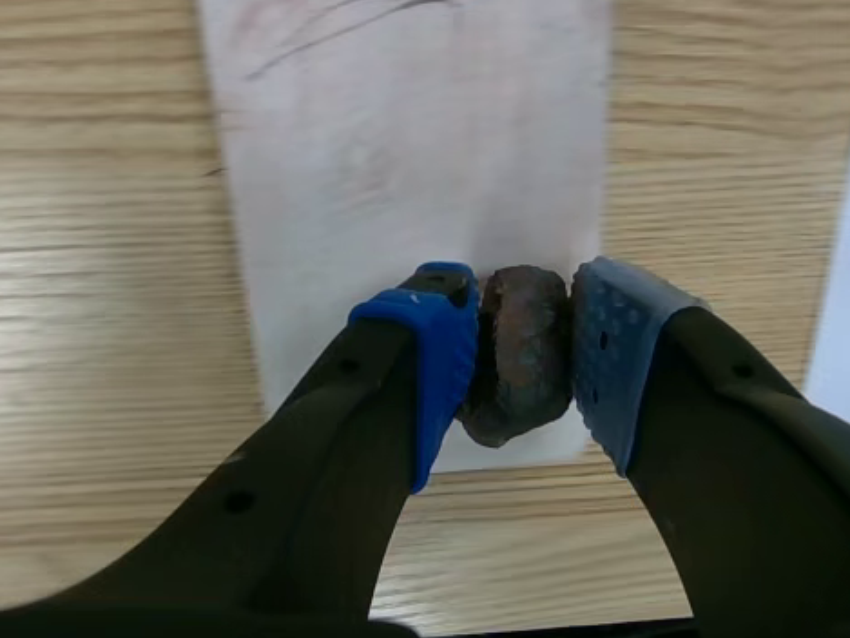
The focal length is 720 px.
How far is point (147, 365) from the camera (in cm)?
13.4
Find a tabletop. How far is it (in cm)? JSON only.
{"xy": [38, 205], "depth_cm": 12.0}
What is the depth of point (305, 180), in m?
0.107
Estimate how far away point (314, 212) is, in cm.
10.9
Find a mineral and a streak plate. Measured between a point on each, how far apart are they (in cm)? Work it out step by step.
Mineral: at (511, 372), depth: about 13.0 cm
Streak plate: at (419, 151), depth: about 10.7 cm
Gap across the image: about 3.9 cm
Depth gap = 13.0 - 10.7 = 2.3 cm
Straight-line distance = sqrt(gap across the image^2 + depth gap^2) = sqrt(3.9^2 + 2.3^2) = 4.5 cm
